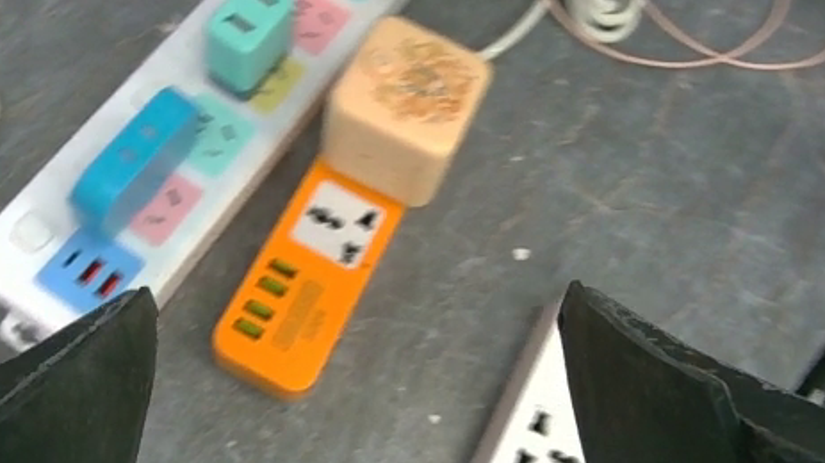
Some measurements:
Question: A tight bounding box around the coloured power strip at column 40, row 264 must grow to also include the orange socket block at column 298, row 296. Which side edge has to be pushed outward, the right or left one?
Answer: right

Question: If the robot pushed the coloured power strip sideways toward the orange socket block at column 298, row 296, would it push to the left or right, as seen by the camera?
Answer: right

